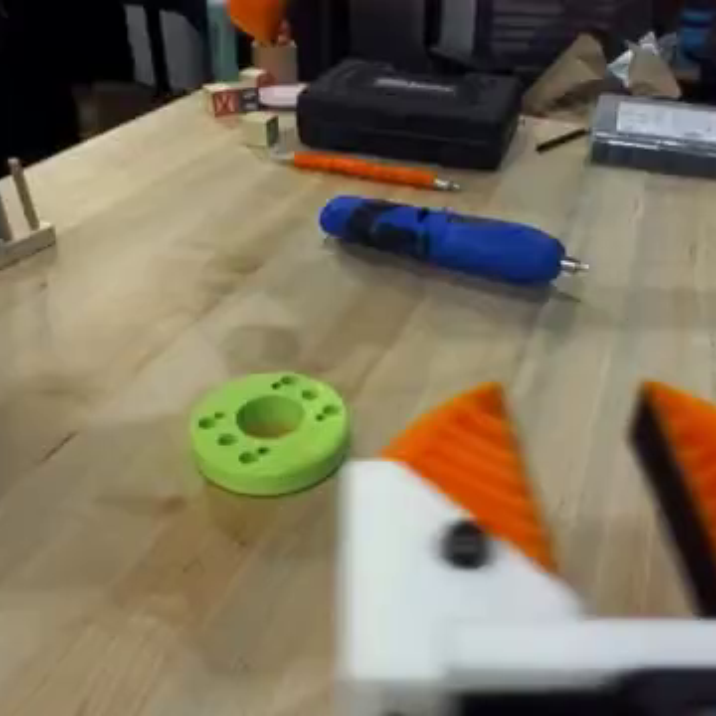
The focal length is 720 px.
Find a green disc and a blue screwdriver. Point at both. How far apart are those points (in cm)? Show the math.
Green disc: at (271, 418), depth ≈ 42.0 cm
Blue screwdriver: at (496, 249), depth ≈ 55.4 cm
Difference in the image plane ≈ 19.0 cm
Depth difference = 55.4 - 42.0 = 13.4 cm
Distance = √(difference in the image plane² + depth difference²) = √(19.0² + 13.4²) = 23.2 cm
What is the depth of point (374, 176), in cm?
73.5
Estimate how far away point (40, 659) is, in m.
0.302
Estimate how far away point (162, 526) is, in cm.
36.2
